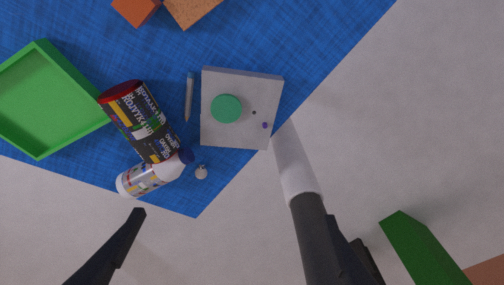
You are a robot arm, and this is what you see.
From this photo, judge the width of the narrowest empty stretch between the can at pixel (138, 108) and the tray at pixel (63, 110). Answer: 1.2 cm
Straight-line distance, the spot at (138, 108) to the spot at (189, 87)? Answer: 7.9 cm
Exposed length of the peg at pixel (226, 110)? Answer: 0.7 cm
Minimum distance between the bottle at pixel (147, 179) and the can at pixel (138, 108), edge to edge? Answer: 0.4 cm
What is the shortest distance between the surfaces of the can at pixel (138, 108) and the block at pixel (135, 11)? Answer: 6.8 cm
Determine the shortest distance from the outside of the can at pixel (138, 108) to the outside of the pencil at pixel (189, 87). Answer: 2.5 cm
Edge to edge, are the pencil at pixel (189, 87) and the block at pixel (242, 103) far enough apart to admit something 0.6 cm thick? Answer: Yep
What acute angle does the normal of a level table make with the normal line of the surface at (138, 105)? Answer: 47 degrees
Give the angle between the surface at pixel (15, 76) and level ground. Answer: 0 degrees
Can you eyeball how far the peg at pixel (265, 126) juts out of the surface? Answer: 0.8 cm
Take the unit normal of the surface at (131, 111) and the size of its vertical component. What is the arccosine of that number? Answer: 26 degrees
